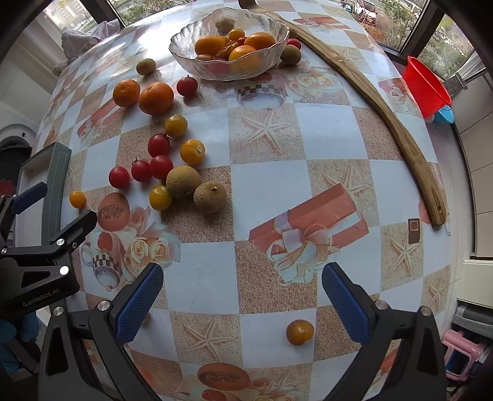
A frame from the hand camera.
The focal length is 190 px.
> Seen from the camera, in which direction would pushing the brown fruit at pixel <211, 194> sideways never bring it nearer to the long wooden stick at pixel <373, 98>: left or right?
left
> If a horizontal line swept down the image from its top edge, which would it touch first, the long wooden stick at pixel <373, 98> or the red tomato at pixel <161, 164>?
the long wooden stick
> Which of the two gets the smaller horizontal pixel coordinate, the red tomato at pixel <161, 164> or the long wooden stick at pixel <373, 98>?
the red tomato
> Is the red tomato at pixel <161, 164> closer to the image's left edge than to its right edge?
yes
